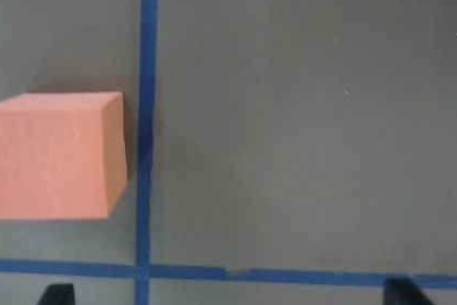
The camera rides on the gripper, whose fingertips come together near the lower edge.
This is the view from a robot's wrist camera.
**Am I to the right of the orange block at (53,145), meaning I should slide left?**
yes

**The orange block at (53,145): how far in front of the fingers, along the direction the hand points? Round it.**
about 9 centimetres

